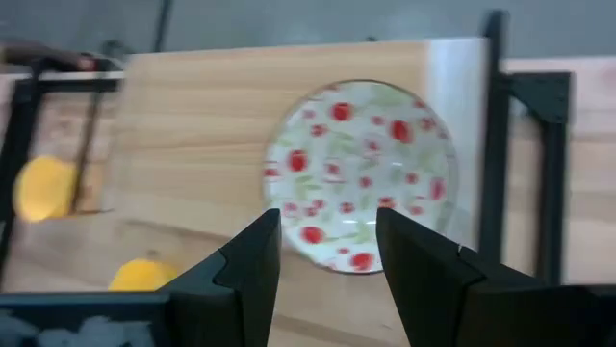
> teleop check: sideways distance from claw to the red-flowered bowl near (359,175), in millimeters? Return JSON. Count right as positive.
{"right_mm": 26}
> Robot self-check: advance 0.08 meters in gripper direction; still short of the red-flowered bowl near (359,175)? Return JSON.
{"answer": true}
